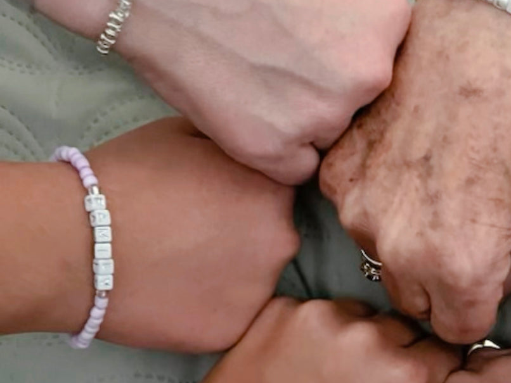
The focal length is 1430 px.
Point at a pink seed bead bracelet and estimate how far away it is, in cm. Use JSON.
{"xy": [98, 242], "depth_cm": 46.6}
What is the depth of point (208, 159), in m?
0.486
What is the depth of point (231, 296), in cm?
49.4
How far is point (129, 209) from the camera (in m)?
0.475
